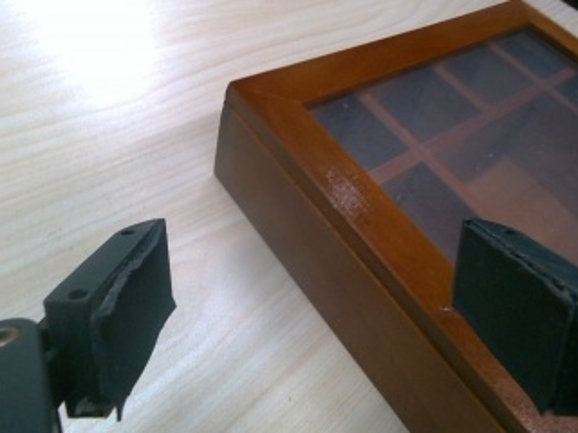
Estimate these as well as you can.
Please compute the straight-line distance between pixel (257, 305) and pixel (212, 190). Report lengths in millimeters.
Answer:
67mm
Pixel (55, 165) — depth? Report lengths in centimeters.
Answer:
19.2cm
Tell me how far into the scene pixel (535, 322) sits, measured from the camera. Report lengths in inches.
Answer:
2.8in
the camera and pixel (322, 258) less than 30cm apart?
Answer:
yes
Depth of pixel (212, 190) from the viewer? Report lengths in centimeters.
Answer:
20.7cm
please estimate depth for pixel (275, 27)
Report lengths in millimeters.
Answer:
307mm
